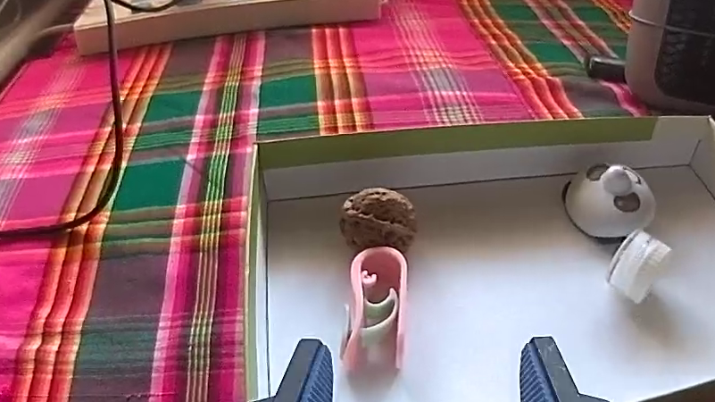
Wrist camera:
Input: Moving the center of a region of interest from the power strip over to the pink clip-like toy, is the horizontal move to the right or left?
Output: right
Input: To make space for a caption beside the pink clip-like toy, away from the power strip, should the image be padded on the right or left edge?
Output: right
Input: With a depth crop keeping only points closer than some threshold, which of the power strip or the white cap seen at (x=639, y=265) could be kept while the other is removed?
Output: the white cap
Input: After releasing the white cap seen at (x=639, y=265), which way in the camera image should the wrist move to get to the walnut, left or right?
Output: left
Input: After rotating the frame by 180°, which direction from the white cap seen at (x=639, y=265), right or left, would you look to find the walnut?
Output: right
